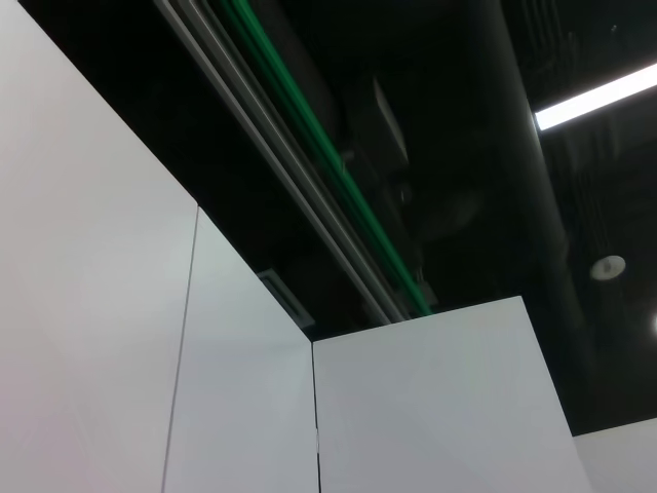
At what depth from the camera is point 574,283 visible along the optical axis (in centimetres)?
435.4

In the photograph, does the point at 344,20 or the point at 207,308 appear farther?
the point at 344,20

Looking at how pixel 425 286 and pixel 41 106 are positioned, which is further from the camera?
pixel 425 286

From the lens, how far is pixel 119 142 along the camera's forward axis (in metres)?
0.777

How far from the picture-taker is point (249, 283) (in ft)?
3.323

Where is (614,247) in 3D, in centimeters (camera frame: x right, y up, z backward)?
(189.7, 1.7, -409.8)

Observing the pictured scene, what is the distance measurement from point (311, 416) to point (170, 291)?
418 mm

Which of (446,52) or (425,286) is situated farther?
(425,286)

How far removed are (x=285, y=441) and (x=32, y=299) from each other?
500 mm

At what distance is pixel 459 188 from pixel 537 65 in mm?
707

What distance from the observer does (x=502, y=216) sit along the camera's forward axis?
3458 millimetres

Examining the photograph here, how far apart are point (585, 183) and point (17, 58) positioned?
11.321 ft

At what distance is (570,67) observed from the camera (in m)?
2.905

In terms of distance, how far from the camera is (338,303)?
11.017 feet

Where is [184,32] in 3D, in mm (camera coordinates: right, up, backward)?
(-474, 748, -2168)

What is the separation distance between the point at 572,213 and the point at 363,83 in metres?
1.713

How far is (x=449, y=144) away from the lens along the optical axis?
120.32 inches

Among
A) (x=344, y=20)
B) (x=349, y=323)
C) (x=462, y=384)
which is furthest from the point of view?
(x=349, y=323)

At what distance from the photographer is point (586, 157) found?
3413 millimetres

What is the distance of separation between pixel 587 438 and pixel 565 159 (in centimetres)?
218.9

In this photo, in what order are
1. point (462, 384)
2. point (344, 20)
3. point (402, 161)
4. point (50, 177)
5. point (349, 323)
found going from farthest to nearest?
point (349, 323) → point (402, 161) → point (344, 20) → point (462, 384) → point (50, 177)

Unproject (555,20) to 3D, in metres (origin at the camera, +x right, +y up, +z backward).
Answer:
(1.004, 0.988, -2.714)

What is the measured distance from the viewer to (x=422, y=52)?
2.685 meters
